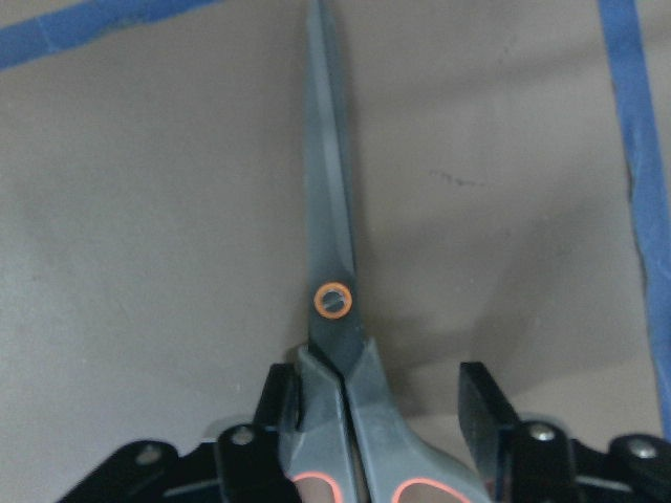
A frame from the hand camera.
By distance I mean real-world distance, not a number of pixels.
* **Euclidean the spot at (148, 403)–the spot at (27, 391):** 3.8 centimeters
* **nearer item, the spot at (650, 453) vs the spot at (143, 102):** the spot at (650, 453)
* **depth at the spot at (27, 391):** 15.3 centimeters
* **the spot at (190, 447) depth from viewpoint:** 15.7 centimeters
